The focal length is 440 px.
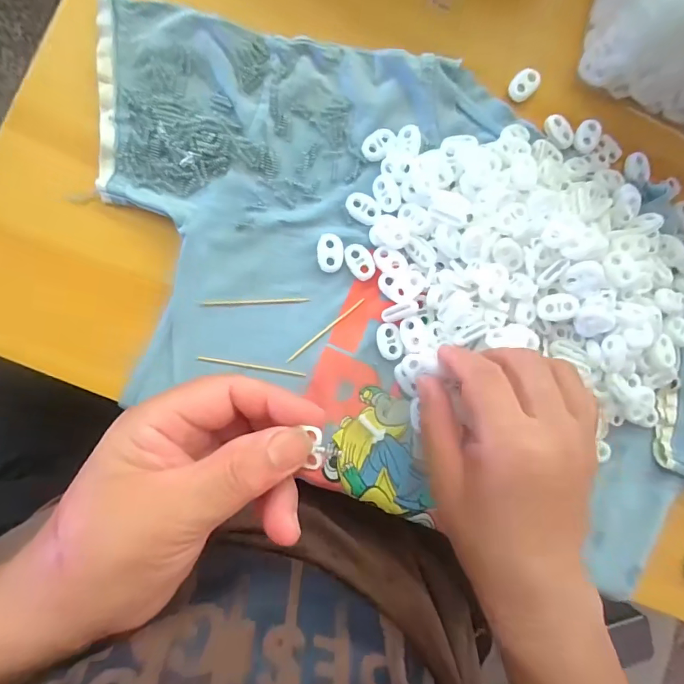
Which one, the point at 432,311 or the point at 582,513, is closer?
the point at 582,513

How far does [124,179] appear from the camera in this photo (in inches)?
9.75

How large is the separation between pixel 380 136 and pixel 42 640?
11.20 inches

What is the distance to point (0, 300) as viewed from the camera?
0.248m

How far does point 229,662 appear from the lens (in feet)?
0.609

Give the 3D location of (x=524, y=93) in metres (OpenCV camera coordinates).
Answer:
(0.116, -0.157, 0.280)

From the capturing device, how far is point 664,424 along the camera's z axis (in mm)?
285

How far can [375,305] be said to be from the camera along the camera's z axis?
0.880 feet

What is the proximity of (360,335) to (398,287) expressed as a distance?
3.6 centimetres

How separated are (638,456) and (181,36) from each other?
0.379 m

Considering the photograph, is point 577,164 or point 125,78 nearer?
point 125,78

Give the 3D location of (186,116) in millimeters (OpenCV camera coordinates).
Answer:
(-89, -130, 253)

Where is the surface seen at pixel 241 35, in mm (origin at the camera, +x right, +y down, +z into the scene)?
(-58, -178, 257)

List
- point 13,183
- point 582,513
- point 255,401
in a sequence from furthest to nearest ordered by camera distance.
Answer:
point 13,183, point 582,513, point 255,401

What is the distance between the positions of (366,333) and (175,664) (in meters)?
0.180

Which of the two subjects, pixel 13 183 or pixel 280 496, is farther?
pixel 13 183

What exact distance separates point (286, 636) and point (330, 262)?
7.58 inches

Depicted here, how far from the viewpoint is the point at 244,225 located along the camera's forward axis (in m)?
0.258

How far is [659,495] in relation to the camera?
283 mm

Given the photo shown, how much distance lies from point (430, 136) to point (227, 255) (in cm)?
14.5

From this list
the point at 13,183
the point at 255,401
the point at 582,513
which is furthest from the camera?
the point at 13,183

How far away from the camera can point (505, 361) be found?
222 millimetres

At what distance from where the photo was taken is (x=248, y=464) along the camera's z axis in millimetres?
166
